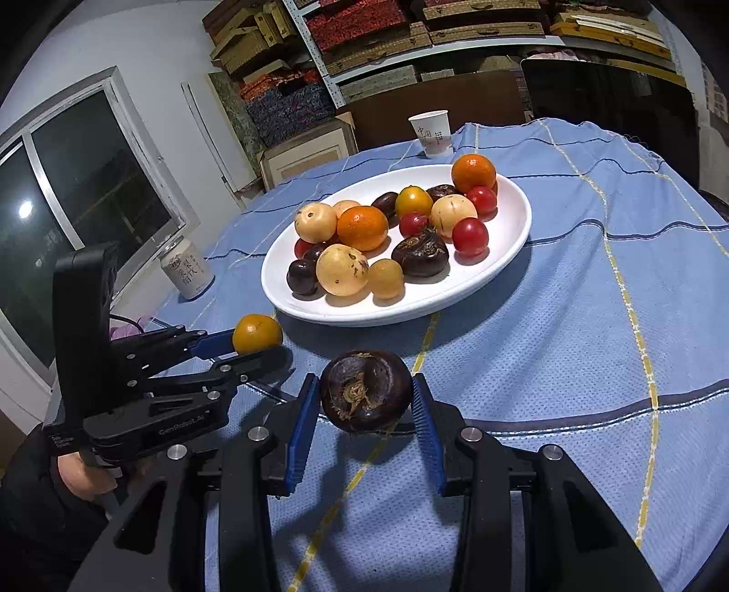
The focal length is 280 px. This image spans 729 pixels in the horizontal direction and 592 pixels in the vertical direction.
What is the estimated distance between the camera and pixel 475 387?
0.141 meters

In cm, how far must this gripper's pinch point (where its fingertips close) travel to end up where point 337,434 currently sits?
4.7

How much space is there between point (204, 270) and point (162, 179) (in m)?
1.232

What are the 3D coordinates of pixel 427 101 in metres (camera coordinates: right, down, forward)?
(0.280, -0.958, 1.001)

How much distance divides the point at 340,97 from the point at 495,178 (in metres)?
1.349

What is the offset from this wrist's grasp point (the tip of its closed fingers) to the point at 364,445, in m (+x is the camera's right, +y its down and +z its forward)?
(-0.002, 0.038, 0.013)

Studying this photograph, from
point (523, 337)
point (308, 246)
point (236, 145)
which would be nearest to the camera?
point (523, 337)

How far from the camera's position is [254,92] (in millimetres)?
1234

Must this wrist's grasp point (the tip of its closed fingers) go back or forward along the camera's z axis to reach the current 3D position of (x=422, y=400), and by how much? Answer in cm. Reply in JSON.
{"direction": "back", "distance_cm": 3.0}

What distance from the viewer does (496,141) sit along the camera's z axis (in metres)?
0.426

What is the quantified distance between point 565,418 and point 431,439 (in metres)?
0.087

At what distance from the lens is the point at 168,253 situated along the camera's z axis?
0.337m

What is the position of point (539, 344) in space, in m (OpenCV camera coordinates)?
(0.101, 0.020, 0.141)

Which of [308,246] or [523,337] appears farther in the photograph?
[308,246]

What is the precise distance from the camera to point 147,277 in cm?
104.2

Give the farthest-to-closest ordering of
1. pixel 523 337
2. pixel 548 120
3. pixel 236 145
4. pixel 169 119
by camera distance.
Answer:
pixel 236 145, pixel 169 119, pixel 548 120, pixel 523 337

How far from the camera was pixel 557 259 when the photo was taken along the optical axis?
0.562 ft

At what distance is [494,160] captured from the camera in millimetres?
365

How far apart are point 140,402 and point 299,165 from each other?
5.103 feet

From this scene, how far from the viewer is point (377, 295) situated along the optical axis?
20.2 centimetres

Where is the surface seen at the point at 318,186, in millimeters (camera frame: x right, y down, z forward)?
(-101, -264, 549)

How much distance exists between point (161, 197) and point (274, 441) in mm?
1590

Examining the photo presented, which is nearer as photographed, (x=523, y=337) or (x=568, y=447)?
(x=568, y=447)

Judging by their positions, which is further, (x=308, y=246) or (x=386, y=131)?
(x=386, y=131)

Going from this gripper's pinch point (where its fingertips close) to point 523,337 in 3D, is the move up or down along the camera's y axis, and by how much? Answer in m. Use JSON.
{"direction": "up", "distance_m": 0.021}

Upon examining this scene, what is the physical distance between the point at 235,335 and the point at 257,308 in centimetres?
10.4

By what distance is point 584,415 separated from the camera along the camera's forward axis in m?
0.103
